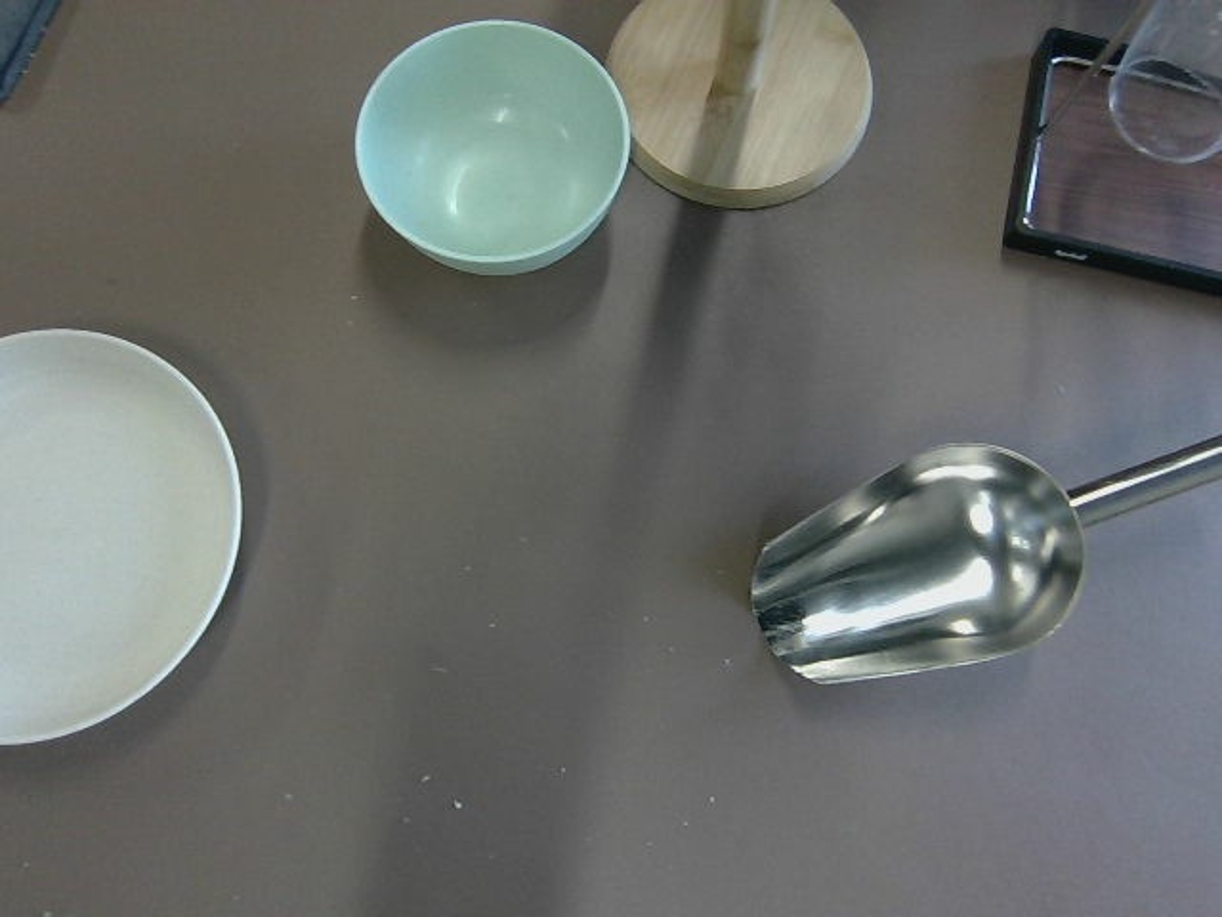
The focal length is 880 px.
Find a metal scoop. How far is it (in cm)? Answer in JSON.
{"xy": [940, 564], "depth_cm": 40.8}
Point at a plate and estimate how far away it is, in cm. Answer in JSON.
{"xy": [121, 495], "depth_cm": 44.5}
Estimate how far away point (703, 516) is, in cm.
44.3
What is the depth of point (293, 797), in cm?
41.2
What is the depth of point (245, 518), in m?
0.45
